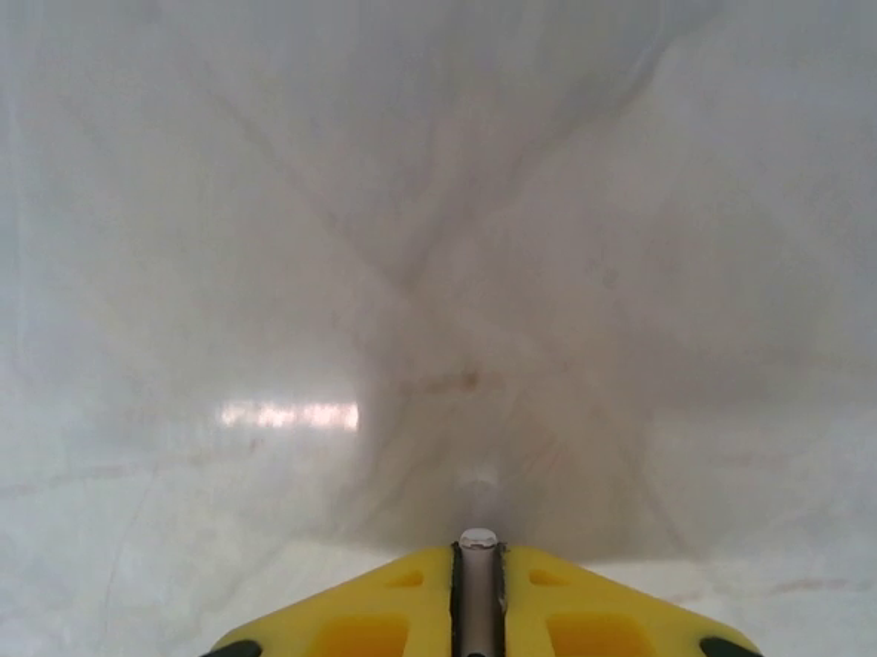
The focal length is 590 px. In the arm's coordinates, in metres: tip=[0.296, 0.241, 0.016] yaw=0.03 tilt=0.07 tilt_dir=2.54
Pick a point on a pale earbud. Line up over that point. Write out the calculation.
Pale earbud: at (475, 545)
Spot straight below the gripper: (477, 577)
Offset right in the image ≈ -0.001 m
Offset up in the image ≈ 0.004 m
Image right, in the arm's axes = (cos(yaw), sin(yaw)) = (cos(0.03), sin(0.03)) = (1.000, 0.030)
Image up, in the arm's axes = (-sin(yaw), cos(yaw)) = (-0.030, 1.000)
Move = offset right × image right + offset up × image up = -0.001 × (1.000, 0.030) + 0.004 × (-0.030, 1.000) = (-0.001, 0.004) m
New position = tip + move = (0.296, 0.241) + (-0.001, 0.004) = (0.295, 0.245) m
Length of the move = √((-0.001)² + 0.004²) = 0.004 m
Already lined up (within 0.02 m)? 0.004 < 0.02, so yes
